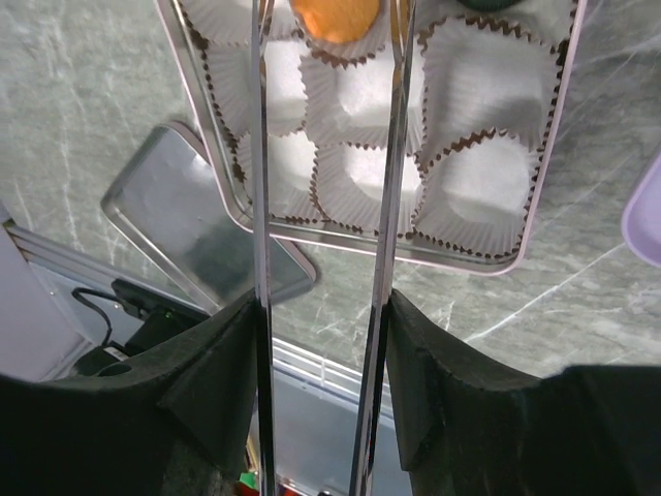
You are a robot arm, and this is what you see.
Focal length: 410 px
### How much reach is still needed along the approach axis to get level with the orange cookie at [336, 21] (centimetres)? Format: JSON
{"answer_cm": 12.2}

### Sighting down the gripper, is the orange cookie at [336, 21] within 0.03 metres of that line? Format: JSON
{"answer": false}

